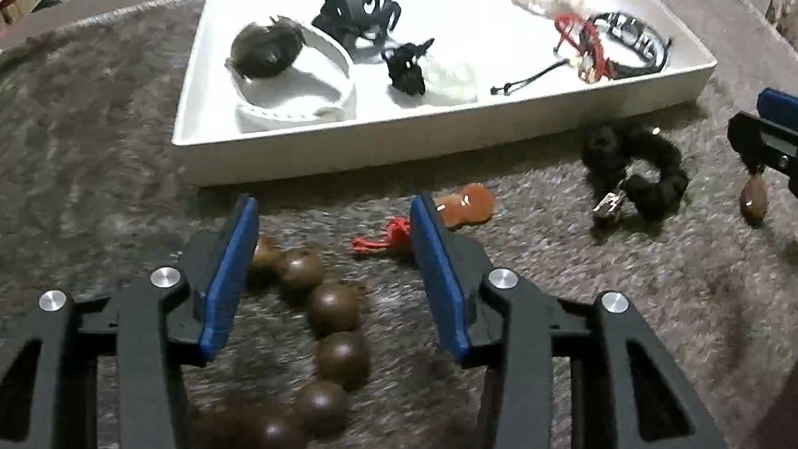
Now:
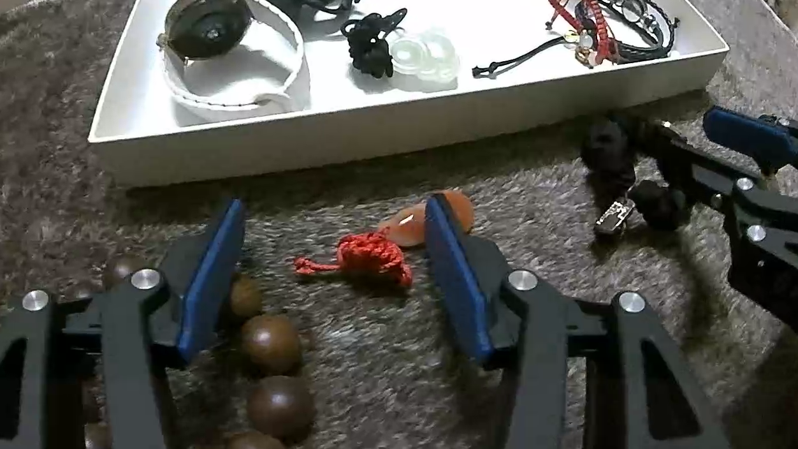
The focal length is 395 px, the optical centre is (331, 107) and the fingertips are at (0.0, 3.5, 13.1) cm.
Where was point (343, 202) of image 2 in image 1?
[388, 195]
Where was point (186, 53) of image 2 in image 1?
[247, 73]
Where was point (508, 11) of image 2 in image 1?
[520, 36]
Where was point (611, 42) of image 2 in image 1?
[607, 63]
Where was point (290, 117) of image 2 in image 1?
[339, 126]
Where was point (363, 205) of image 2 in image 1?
[404, 197]
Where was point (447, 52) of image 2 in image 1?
[469, 75]
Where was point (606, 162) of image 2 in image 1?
[602, 162]
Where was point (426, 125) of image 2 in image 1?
[454, 133]
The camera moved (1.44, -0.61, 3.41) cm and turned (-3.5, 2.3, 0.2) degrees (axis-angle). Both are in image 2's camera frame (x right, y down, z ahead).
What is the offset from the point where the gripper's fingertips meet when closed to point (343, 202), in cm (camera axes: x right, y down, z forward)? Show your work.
Match in image 1: (388, 195)
Lens distortion: small
Without the rotation = (388, 195) rotated by (3.5, -2.3, -0.2) degrees = (372, 169)
Parallax in y = 169 - 202 = -33 px
Pixels from centre = 169 - 107 = 62 px
Depth = (focal length * move down - pixels from centre * move ahead) / parallax = (395 * (-0.61) - 62 * 3.41) / (-33) = (-240.95 - 211.42) / (-33) = -452.37 / (-33) = 13.7 cm
Right of the camera = (x - centre x) * depth / focal length = (343 - 331) * 13.7 / 395 = 0.4 cm
Down from the camera = (y - centre y) * depth / focal length = (202 - 107) * 13.7 / 395 = 3.3 cm
Offset = (right, down, depth) - fingertips = (0.4, 3.3, 13.7) - (0.0, 3.5, 13.1) = (0.4, -0.2, 0.6) cm
Is that point where the fingertips would close? maybe
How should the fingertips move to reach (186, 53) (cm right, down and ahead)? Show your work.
Match in image 1: (247, 73)
Lens distortion: too large to triangulate
Depth ~ 18.3 cm
Right of the camera ~ -7.1 cm
Down from the camera ~ -2.7 cm
Offset = (right, down, depth) - fingertips = (-7.1, -2.7, 18.3) - (0.0, 3.5, 13.1) = (-7.1, -6.2, 5.2) cm
Is that point where the fingertips would close? no
